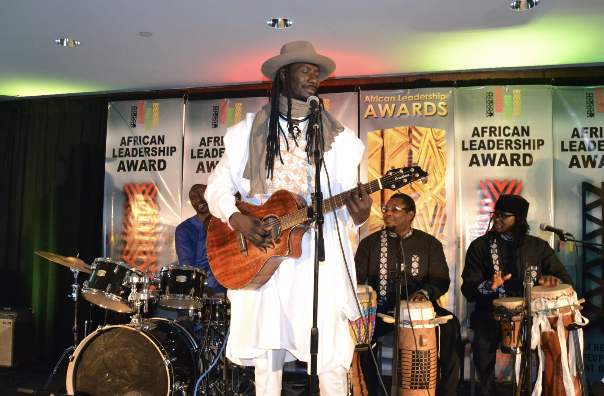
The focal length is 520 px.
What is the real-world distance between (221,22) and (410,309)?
10.1 ft

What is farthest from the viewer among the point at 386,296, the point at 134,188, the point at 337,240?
the point at 134,188

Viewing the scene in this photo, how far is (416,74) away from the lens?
642cm

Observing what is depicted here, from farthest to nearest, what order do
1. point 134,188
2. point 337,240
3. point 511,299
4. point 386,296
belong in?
point 134,188 → point 386,296 → point 511,299 → point 337,240

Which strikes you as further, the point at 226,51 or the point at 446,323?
the point at 226,51

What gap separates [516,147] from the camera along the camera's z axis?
5926 mm

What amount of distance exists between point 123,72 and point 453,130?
13.1ft

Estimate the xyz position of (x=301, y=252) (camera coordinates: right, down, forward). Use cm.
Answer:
(0, 29, 279)

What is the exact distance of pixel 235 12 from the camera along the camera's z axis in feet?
15.2

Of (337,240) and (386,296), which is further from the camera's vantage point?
(386,296)

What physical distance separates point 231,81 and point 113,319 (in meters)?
3.48

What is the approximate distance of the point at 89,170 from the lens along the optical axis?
7.14 m

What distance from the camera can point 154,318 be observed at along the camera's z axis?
4578mm

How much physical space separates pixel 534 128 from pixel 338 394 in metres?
4.40

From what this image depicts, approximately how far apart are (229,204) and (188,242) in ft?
10.8

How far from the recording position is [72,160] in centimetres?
720

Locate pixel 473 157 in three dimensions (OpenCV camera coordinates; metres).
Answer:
(1.98, -0.47, 5.99)

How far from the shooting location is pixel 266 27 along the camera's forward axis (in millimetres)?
4980

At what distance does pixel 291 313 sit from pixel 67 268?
537cm

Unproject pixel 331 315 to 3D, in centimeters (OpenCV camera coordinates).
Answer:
(15, 60, 266)

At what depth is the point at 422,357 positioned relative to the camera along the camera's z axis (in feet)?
13.5

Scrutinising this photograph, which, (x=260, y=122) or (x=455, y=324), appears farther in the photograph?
(x=455, y=324)

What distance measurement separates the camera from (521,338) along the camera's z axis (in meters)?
4.04
